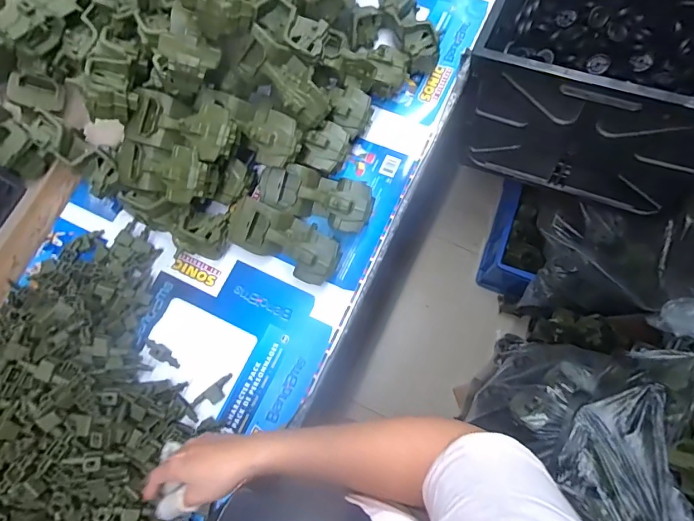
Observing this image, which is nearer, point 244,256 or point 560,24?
point 244,256

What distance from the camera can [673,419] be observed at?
72.2cm

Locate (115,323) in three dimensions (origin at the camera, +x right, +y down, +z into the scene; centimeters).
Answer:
(-34.4, 9.3, 63.8)

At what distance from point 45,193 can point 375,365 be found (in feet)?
3.432

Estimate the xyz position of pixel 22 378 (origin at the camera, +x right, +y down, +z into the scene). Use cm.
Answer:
(-42.5, 15.4, 56.2)

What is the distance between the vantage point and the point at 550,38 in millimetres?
1005

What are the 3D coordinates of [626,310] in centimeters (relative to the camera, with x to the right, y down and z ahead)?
(68.2, 12.2, 105.6)

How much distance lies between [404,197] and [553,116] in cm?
32.5

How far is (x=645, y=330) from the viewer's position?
1042mm

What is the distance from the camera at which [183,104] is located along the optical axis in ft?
2.131

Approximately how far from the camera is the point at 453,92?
78.3cm

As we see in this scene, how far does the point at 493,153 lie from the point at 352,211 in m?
0.479

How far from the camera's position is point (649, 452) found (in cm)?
70.5

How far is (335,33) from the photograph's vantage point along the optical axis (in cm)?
70.9

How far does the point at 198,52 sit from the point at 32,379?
1.578 ft

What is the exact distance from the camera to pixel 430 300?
4.761ft

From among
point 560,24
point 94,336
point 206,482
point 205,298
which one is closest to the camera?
point 206,482

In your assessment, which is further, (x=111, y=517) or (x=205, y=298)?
(x=205, y=298)

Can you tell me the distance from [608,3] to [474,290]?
824 mm

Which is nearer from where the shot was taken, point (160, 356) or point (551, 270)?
point (160, 356)

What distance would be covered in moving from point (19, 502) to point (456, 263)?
1.232 meters

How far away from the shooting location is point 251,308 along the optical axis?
674mm

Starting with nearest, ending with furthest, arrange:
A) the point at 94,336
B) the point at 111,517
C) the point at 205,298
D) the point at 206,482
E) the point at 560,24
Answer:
the point at 206,482, the point at 111,517, the point at 94,336, the point at 205,298, the point at 560,24
